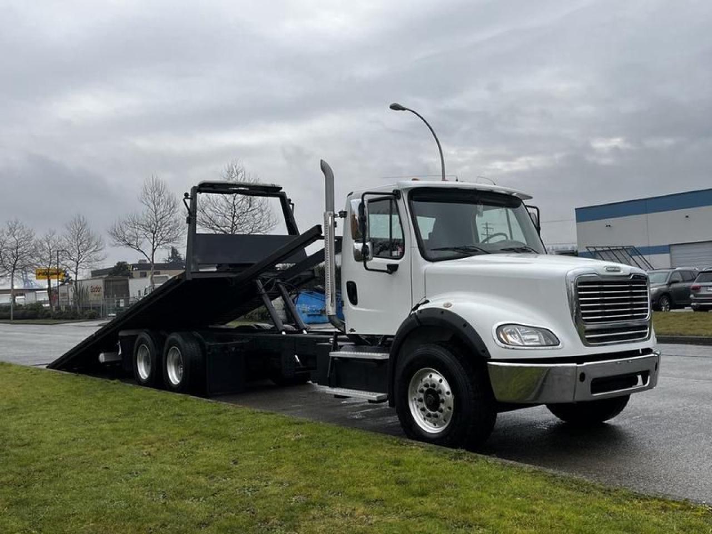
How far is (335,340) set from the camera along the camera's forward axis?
8.26 metres

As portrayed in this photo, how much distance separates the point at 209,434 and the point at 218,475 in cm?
161

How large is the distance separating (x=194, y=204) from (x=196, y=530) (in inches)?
281

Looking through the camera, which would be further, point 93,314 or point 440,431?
point 93,314

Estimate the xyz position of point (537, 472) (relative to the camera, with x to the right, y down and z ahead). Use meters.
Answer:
(1.31, 1.49, 5.31)

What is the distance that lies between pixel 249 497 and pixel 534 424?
160 inches

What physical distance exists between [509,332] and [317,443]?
195 centimetres

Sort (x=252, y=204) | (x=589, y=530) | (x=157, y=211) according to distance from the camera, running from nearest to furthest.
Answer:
(x=589, y=530) → (x=252, y=204) → (x=157, y=211)

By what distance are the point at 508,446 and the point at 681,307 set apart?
971 inches

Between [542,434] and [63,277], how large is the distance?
62173mm

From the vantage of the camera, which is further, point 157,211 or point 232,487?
point 157,211

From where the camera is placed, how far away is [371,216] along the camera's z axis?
748 cm

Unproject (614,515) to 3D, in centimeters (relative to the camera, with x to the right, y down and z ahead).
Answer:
(152, 146, 430)

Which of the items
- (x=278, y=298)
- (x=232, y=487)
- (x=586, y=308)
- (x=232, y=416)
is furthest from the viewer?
(x=278, y=298)

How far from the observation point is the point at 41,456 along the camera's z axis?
6.35 metres

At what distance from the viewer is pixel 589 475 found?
5.82 meters

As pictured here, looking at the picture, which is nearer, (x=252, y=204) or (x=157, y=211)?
(x=252, y=204)

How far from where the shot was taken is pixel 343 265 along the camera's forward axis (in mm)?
8016

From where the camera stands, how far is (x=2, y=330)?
39.9 meters

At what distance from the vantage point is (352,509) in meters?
4.57

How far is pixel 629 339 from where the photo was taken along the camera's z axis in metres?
6.52

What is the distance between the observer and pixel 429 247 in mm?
7121

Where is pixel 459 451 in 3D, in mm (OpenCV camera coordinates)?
(839, 1491, 5922)
